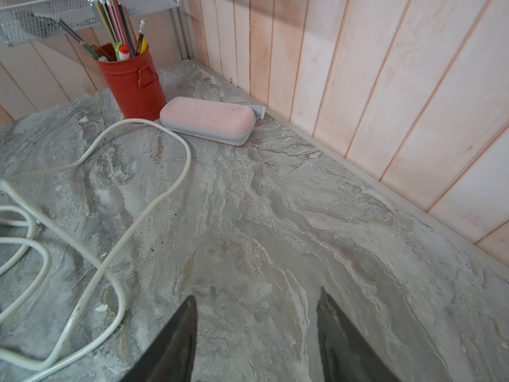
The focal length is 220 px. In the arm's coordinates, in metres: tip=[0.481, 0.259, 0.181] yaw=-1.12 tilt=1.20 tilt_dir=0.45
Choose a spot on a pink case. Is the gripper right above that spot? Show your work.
Pink case: pixel (223, 122)
Where the gripper would land: (261, 357)
Offset right in the image ≈ -0.066 m
Offset up in the image ≈ 0.301 m
Image right, in the arm's axes = (cos(yaw), sin(yaw)) = (cos(-1.12), sin(-1.12)) = (0.436, -0.900)
Image up, in the arm's axes = (-sin(yaw), cos(yaw)) = (0.900, 0.436)
Move = offset right × image right + offset up × image up = -0.066 × (0.436, -0.900) + 0.301 × (0.900, 0.436) = (0.242, 0.191) m
Goal = tip + move = (0.481, 0.259) + (0.242, 0.191) = (0.723, 0.450) m
Distance to move = √(0.242² + 0.191²) = 0.308 m
Lined up (within 0.02 m)? 0.308 ≥ 0.02, so no
